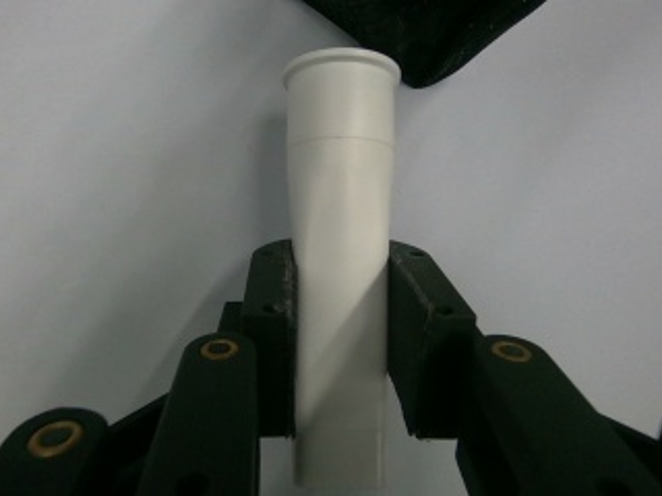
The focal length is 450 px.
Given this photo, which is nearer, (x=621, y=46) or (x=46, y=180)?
(x=46, y=180)

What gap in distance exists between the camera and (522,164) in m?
0.133

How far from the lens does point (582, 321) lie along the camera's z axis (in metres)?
0.131

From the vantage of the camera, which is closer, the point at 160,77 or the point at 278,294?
the point at 278,294

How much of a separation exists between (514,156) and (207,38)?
9.5cm

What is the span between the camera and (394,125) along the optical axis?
0.305 ft

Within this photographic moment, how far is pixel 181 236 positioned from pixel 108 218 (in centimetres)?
2.0

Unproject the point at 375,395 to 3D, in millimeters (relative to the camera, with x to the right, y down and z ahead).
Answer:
(9, 29, 90)

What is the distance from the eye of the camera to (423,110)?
0.433 ft

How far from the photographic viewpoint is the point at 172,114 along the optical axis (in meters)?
0.123

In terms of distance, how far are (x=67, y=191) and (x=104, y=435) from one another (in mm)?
84

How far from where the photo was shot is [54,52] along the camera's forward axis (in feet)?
0.398

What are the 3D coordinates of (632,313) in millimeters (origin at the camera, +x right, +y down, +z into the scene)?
(85, 18, 133)

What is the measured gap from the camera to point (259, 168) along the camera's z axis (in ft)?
0.407

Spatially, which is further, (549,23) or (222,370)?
(549,23)

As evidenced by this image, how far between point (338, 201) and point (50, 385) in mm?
90

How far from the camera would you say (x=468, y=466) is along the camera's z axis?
74 mm

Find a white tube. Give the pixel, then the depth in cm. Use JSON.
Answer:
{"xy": [340, 257], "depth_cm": 8.7}
